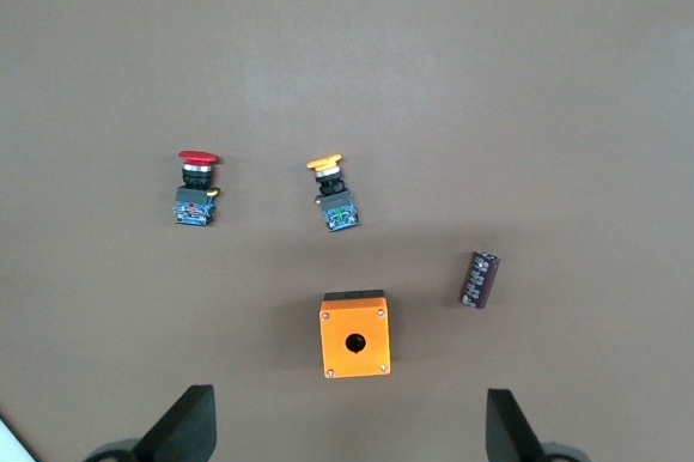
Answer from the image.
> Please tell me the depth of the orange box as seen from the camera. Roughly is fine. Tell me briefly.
Roughly 50 centimeters from the viewpoint.
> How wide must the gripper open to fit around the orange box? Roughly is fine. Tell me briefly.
Approximately 7 centimeters.
